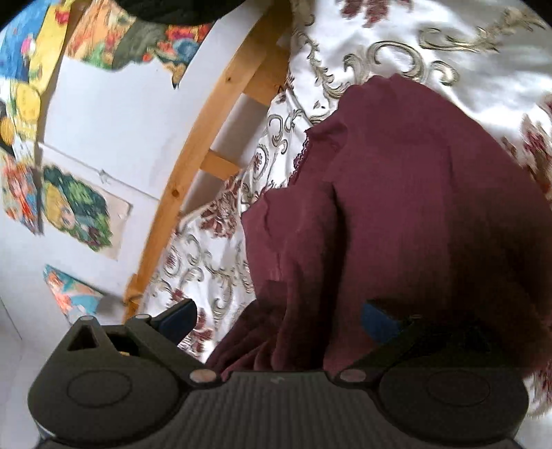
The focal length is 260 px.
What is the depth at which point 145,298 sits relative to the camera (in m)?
0.593

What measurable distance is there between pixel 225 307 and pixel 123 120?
1.659 feet

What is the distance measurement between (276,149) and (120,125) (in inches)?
16.66

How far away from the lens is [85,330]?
67mm

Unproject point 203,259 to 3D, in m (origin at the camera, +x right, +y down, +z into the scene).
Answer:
(-0.167, 0.042, 0.545)

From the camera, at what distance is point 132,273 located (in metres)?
0.765

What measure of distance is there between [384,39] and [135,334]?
0.904 feet

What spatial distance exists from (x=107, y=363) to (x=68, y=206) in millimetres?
849

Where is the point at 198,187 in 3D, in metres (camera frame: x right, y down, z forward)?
(-0.189, -0.124, 0.569)

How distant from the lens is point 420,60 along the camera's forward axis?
0.465 ft

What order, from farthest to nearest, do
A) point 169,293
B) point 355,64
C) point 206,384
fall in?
point 169,293 > point 355,64 > point 206,384

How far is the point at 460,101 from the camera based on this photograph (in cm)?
11.8

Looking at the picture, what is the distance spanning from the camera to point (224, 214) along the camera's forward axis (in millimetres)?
531

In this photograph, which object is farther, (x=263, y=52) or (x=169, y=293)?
(x=169, y=293)

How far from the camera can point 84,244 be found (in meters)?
0.700

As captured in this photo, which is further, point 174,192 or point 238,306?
point 174,192

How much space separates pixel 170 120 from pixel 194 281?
0.373m

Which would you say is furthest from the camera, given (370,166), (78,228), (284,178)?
(78,228)

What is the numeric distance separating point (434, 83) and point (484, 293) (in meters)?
0.145

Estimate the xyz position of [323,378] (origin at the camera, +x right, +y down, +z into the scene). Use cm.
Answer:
(1.1, 3.3, 5.5)

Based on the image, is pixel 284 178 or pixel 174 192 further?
pixel 174 192

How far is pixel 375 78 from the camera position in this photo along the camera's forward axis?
173 millimetres

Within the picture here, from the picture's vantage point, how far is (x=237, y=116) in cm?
47.5
